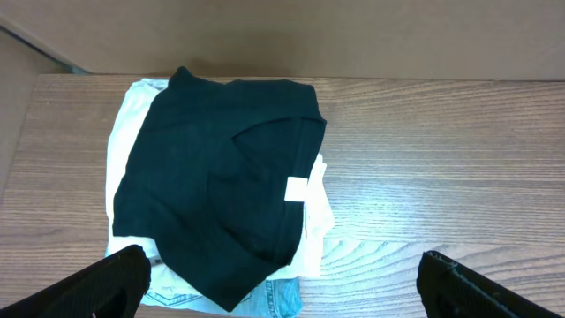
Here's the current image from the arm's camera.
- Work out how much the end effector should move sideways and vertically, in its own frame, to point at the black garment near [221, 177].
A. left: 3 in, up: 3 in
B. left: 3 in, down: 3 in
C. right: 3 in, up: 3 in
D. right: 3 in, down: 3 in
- B
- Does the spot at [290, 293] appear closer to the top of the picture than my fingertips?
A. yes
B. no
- B
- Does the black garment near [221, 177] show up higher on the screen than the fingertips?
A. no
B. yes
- B
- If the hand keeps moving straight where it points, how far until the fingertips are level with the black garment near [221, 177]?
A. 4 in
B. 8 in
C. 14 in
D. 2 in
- B
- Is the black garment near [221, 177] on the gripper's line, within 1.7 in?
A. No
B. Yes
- A
